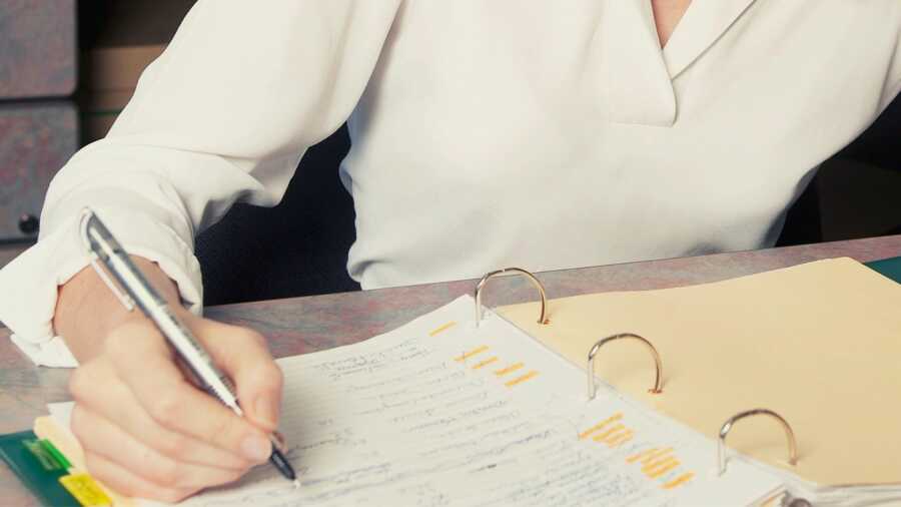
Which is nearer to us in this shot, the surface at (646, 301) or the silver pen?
the silver pen
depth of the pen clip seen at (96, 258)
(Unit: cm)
74.9 cm
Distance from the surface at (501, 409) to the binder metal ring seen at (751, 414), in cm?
10.7 cm
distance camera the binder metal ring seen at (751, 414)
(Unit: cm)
72.8 cm
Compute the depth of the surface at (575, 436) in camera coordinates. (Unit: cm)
75.9 cm
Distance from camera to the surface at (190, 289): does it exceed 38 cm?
yes
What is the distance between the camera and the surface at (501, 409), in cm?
78.3 cm
